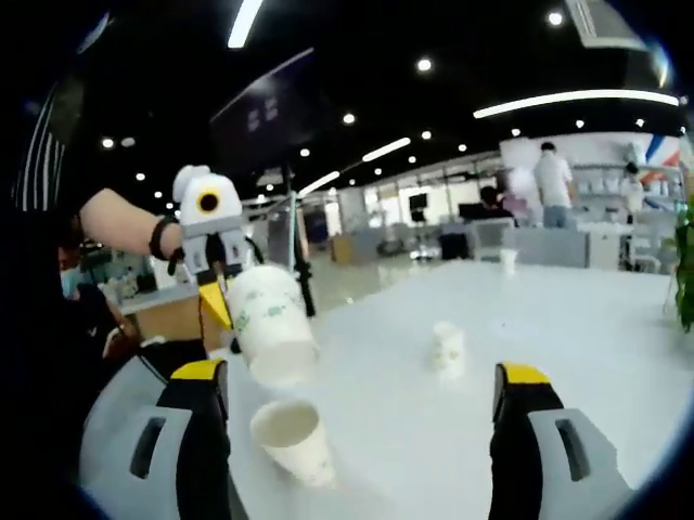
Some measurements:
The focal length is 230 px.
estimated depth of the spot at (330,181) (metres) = 5.59
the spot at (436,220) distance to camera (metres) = 5.62
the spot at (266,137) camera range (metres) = 0.62
